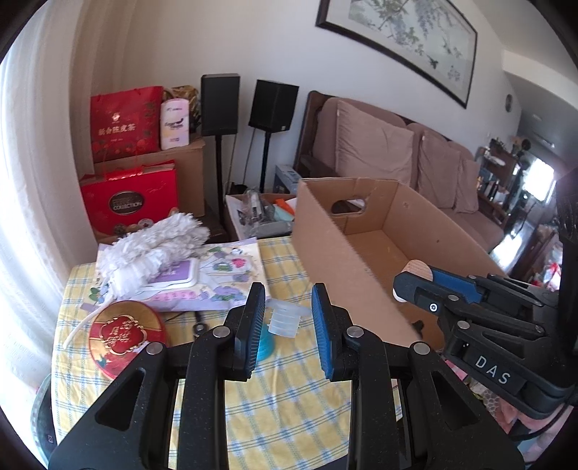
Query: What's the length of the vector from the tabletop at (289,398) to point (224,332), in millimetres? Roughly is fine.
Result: The distance from the tabletop at (289,398) to point (224,332) is 210 mm.
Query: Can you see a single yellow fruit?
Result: No.
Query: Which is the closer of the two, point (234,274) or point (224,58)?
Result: Depth-wise, of point (234,274) and point (224,58), the nearer is point (234,274).
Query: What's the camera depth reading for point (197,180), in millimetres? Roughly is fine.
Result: The camera's distance to point (197,180) comes out to 667 mm.
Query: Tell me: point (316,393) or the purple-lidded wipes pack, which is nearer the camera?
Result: Of point (316,393) and the purple-lidded wipes pack, the lower depth value goes to point (316,393).
